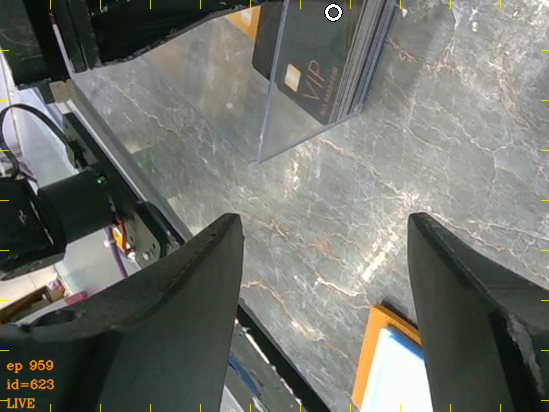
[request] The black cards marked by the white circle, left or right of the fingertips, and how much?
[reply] Right by 0.3 cm.
